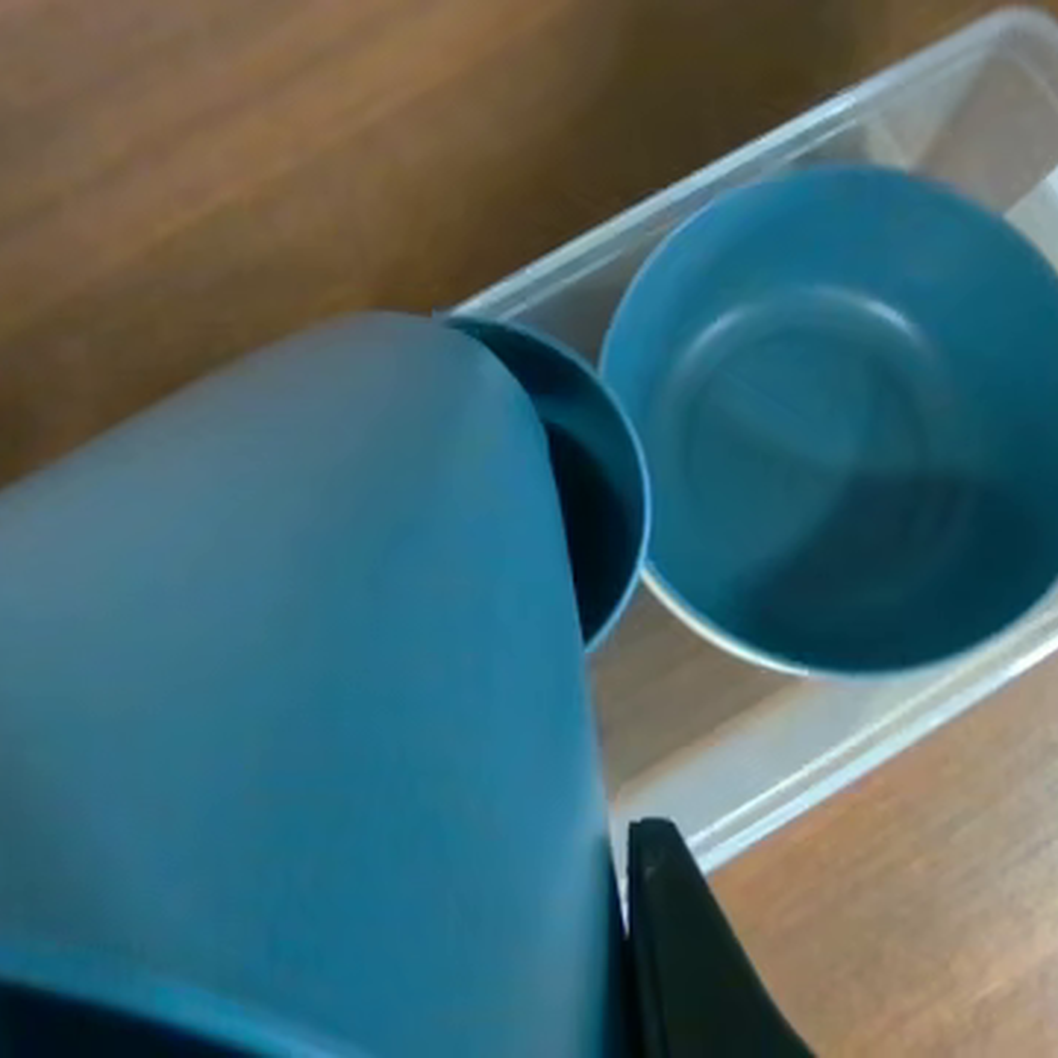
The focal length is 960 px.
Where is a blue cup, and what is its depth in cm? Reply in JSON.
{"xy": [850, 368], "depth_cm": 37.1}
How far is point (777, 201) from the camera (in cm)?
31.8
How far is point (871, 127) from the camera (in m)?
0.32
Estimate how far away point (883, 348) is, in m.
0.37
